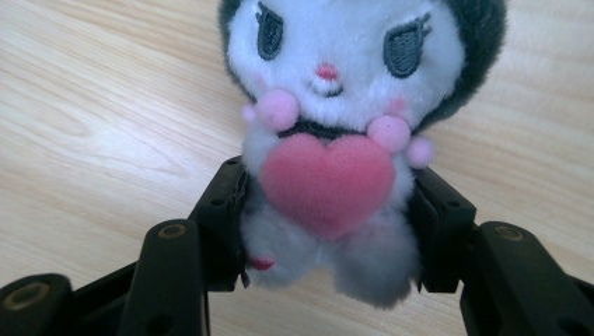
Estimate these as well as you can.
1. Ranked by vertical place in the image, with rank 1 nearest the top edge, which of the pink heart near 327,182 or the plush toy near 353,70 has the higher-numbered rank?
the pink heart
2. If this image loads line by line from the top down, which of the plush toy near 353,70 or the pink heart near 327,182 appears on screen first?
the plush toy
